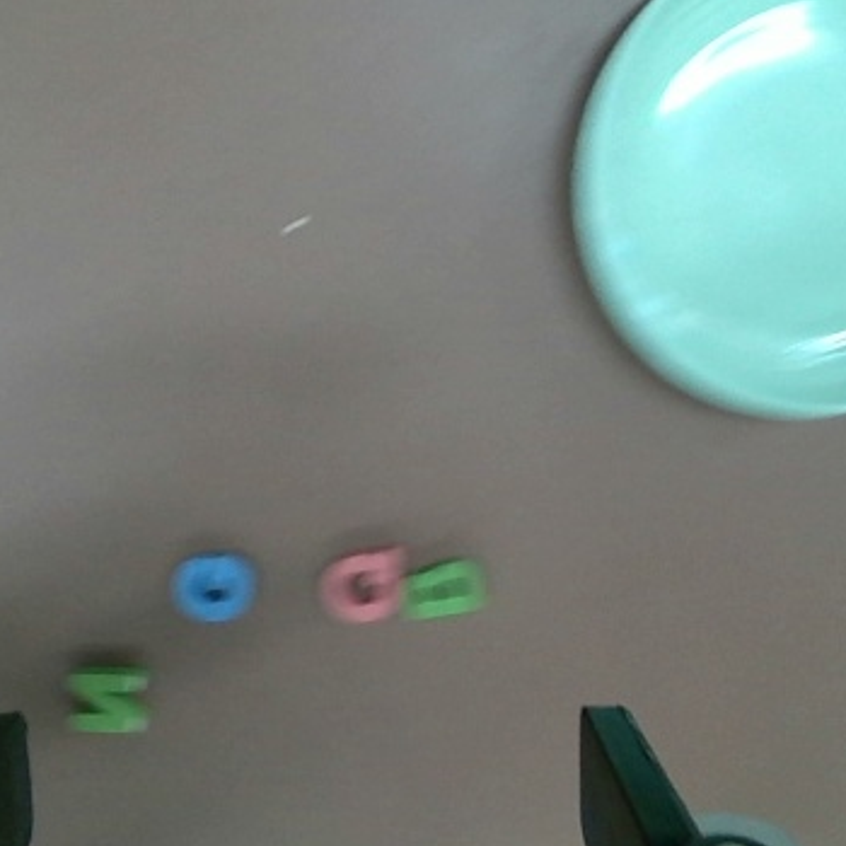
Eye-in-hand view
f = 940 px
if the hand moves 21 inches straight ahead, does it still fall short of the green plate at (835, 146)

No.

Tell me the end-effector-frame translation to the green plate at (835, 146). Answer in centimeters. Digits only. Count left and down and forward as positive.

[-21.1, -13.3, 24.3]

